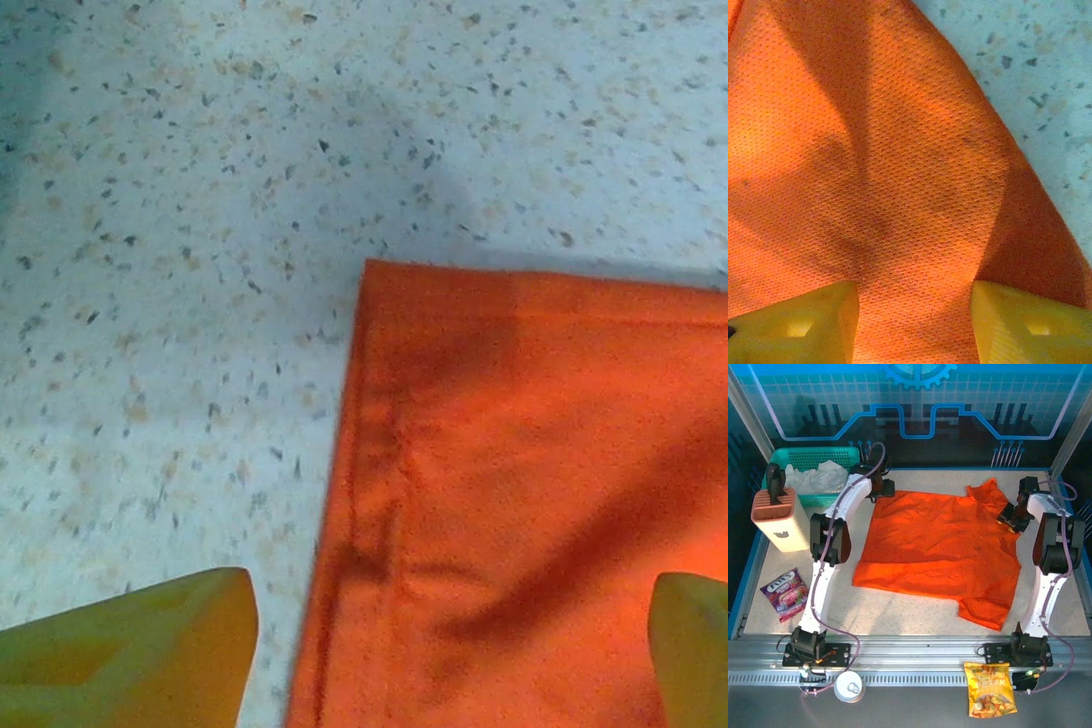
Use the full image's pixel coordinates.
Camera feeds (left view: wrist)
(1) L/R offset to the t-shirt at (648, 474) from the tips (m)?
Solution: right 0.05m
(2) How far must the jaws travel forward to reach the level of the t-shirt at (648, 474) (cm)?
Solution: 6cm
